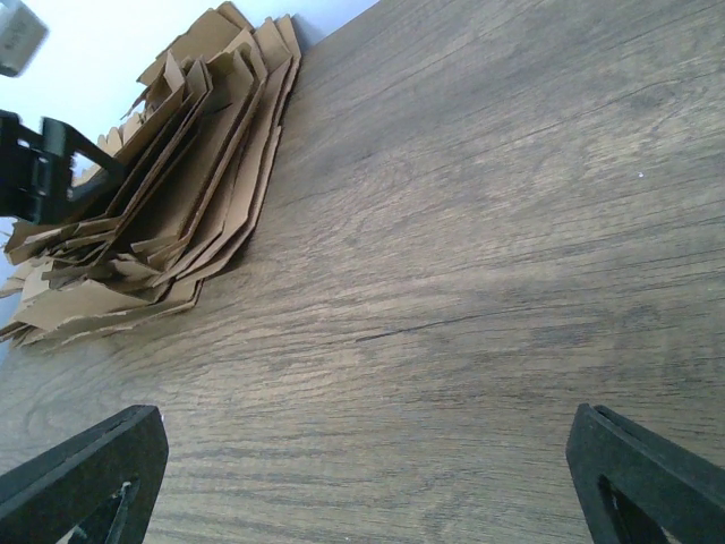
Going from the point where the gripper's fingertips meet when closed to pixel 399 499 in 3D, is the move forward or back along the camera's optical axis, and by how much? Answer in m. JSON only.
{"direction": "forward", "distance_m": 0.104}

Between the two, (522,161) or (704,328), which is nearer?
(704,328)

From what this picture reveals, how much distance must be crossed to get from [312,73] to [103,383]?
1.290 feet

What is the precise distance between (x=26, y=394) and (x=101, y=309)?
0.247 metres

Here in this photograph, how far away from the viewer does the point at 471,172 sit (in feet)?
0.887

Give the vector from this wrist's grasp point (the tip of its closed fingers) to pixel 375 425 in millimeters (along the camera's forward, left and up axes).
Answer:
(131, -6, -44)

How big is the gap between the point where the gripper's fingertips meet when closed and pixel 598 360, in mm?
125

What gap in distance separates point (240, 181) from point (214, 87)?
176 millimetres

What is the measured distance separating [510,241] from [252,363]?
191 mm

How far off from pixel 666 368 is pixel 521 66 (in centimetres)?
21.4

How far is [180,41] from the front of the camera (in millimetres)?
571

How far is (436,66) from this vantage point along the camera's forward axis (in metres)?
0.350

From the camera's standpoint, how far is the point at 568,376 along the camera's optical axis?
0.181m

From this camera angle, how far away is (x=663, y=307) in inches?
6.78

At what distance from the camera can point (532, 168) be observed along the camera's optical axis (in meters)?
0.244

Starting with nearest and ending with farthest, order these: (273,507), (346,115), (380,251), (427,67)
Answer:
(273,507)
(380,251)
(427,67)
(346,115)

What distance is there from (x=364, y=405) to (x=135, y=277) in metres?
0.300

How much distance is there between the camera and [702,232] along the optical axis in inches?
6.94

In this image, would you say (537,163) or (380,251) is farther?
(380,251)

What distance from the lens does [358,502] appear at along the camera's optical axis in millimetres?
211

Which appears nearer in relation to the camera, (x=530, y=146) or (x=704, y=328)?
(x=704, y=328)

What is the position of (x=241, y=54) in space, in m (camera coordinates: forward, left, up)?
(0.495, 0.133, 0.244)

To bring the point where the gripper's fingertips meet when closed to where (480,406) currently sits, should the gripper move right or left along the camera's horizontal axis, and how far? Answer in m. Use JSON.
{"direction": "right", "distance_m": 0.052}

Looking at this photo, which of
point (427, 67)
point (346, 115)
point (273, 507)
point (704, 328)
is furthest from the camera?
point (346, 115)

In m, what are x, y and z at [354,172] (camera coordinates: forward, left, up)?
(0.347, 0.005, 0.078)

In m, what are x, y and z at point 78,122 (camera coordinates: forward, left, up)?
(0.727, 0.468, 0.248)

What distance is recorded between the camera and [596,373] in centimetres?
17.6
